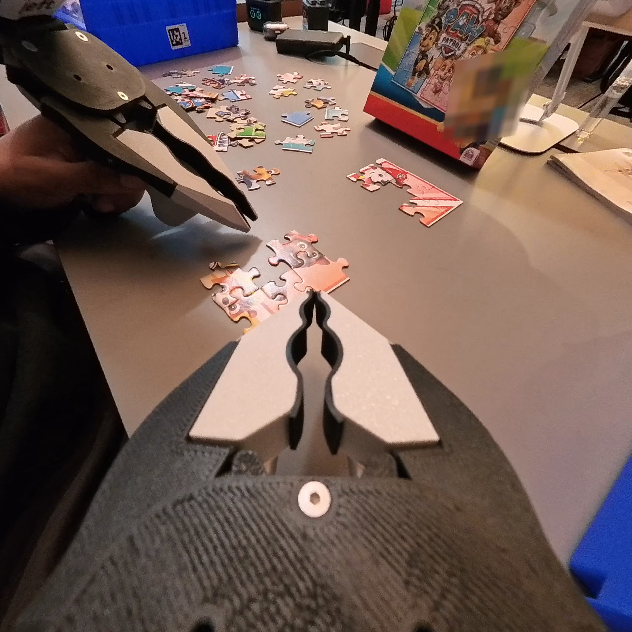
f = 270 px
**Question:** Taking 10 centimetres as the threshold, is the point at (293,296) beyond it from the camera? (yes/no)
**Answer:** yes

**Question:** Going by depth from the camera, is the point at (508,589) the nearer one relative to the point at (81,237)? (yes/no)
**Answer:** yes

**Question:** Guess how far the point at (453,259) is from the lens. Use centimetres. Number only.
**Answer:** 24.4

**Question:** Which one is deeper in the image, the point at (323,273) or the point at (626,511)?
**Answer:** point at (323,273)

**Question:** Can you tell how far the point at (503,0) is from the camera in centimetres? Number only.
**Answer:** 25.2

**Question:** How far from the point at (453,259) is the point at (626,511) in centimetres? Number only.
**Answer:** 18.8

